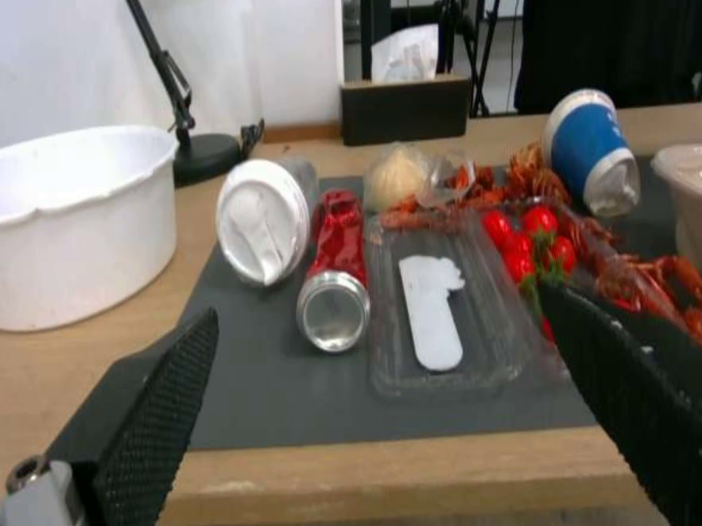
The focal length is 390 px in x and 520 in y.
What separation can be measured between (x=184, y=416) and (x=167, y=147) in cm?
39.5

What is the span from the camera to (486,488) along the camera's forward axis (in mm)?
223

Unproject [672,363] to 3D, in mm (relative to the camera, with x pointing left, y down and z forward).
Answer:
(-64, 15, 78)

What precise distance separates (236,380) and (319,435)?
78 mm

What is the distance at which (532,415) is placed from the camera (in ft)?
0.832

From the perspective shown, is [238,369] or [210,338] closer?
[210,338]

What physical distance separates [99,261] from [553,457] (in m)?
0.372

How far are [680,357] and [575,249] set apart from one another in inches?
12.83

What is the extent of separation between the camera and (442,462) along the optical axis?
0.762 feet

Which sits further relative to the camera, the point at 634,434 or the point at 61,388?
the point at 61,388

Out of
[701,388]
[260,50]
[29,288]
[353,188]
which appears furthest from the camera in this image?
[260,50]

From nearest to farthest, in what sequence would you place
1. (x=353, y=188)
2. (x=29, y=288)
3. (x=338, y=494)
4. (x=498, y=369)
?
(x=338, y=494) → (x=498, y=369) → (x=29, y=288) → (x=353, y=188)

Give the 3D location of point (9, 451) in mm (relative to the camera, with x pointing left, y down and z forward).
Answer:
(227, 94, 251)

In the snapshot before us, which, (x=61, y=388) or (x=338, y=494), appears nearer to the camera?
(x=338, y=494)

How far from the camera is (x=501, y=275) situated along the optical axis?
0.329 meters

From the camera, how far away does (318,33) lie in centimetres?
71.5

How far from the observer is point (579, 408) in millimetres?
254

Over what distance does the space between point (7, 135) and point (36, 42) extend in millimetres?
170

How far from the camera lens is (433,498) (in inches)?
8.85

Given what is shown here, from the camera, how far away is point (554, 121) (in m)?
0.517

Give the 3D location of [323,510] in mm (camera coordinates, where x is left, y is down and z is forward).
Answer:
(16, 110, 227)

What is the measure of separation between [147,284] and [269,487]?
0.246m

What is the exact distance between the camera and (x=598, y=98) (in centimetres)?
49.8
